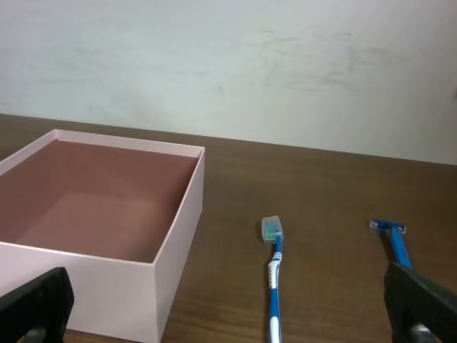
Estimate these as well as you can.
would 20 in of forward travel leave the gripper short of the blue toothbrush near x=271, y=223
no
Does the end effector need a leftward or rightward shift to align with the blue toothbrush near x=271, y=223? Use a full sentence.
Relative to the gripper, the blue toothbrush near x=271, y=223 is on the right.
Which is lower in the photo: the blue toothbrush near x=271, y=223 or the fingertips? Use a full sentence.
In the photo, the fingertips appear lower than the blue toothbrush near x=271, y=223.
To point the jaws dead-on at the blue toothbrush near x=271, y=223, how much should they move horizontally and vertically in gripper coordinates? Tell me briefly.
Move the gripper 2.4 in right and 5.6 in down.
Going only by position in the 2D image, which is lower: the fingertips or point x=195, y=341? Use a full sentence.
In the 2D image, point x=195, y=341 appears lower than the fingertips.
